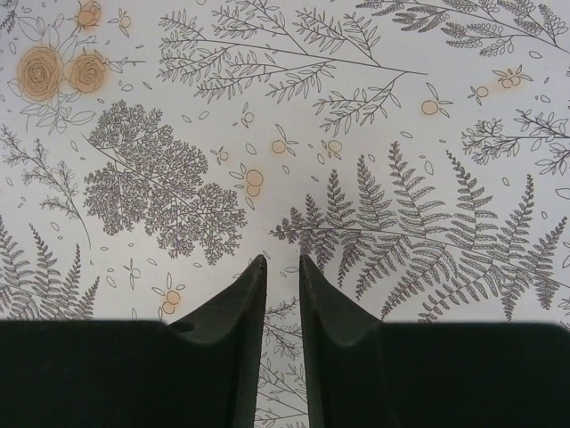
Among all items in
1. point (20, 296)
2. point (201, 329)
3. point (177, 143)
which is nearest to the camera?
point (201, 329)

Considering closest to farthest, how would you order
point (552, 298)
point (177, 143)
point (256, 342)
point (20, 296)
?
point (256, 342), point (552, 298), point (177, 143), point (20, 296)

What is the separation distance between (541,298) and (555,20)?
5.69 inches

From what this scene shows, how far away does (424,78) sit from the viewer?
0.193 metres

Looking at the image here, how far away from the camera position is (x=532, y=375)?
0.101 ft

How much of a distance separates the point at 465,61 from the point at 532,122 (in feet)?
0.156

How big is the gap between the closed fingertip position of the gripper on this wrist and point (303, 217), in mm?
65

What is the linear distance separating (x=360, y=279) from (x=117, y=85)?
8.03 inches

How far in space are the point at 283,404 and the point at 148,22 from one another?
26.1 centimetres

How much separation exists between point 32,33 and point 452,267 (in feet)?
1.058

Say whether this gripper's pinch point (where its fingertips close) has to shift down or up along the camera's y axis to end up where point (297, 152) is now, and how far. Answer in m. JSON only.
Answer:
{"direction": "up", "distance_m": 0.058}

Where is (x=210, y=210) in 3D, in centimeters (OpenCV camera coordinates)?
(-4.8, -0.4, 22.3)

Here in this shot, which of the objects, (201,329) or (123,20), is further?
(123,20)

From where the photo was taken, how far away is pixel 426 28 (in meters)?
0.192

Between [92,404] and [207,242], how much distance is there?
0.649 feet

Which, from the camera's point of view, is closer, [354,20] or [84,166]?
[354,20]

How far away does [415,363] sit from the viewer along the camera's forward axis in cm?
3.1

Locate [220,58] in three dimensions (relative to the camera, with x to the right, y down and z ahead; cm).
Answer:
(-4.1, -10.0, 21.9)

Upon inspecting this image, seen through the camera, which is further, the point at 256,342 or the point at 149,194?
the point at 149,194

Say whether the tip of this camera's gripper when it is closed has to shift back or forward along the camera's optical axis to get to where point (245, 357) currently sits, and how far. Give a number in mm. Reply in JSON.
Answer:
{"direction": "back", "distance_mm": 61}

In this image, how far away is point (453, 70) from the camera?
0.190 meters

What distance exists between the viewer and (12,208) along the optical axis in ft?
0.843

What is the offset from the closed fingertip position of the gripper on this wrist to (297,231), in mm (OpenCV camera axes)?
(8, -11, 62)

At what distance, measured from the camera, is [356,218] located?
20.4 centimetres

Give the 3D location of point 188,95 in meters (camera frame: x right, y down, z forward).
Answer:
(-0.062, -0.078, 0.224)

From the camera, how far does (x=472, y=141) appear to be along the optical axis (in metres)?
0.189

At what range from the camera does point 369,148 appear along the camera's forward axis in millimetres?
201
